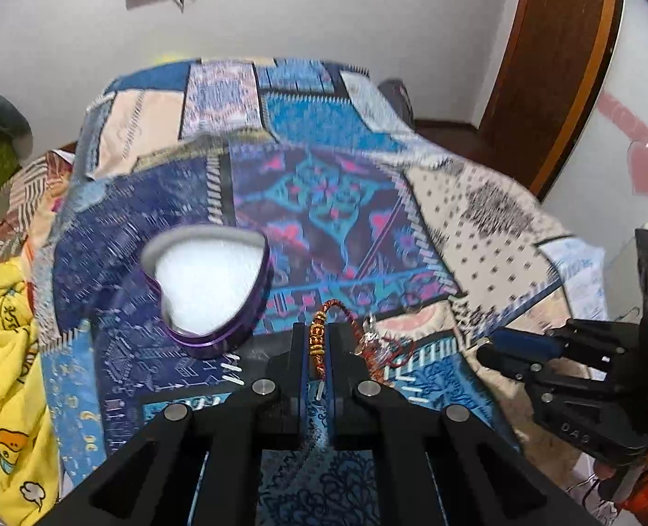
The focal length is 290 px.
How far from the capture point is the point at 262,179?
0.27 m

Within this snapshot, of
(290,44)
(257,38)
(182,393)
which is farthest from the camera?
(290,44)

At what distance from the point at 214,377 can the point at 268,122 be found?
20.01 inches

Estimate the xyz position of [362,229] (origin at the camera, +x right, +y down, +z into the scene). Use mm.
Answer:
(37, -32, 270)

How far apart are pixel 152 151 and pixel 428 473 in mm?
551

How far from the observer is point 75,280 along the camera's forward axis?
7.45 inches

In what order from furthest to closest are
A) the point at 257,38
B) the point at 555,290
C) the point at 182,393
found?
the point at 257,38 > the point at 555,290 > the point at 182,393

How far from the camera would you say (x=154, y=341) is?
0.577 ft

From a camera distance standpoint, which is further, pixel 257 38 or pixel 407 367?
pixel 257 38

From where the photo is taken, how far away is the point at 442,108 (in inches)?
67.51

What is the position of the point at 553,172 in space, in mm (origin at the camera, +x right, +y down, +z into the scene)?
(985, -384, 876)

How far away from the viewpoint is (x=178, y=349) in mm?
178

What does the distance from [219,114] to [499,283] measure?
56.8 centimetres

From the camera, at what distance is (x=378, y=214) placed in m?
0.28

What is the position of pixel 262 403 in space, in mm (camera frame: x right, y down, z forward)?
(-16, 38, 68)

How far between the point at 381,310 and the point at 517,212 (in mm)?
228

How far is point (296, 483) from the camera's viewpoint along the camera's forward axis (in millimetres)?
130

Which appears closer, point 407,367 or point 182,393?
point 182,393

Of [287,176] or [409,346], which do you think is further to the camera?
[287,176]

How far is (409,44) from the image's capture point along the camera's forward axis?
49.20 inches

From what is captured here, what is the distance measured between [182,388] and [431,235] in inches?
10.82

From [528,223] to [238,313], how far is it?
327mm

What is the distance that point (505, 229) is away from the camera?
26.6cm
